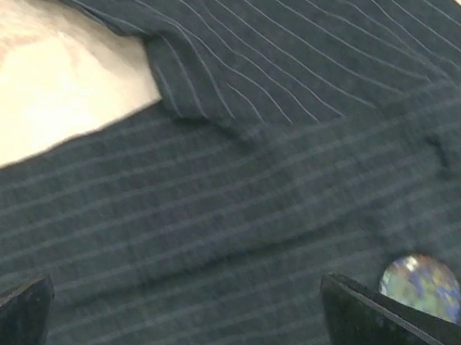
Input: Figure out whether the garment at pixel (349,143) lies left or right of the hand.
Output: Right.
Input: Operator question: is the pale button to the gripper's left in this view?
Output: Nope.
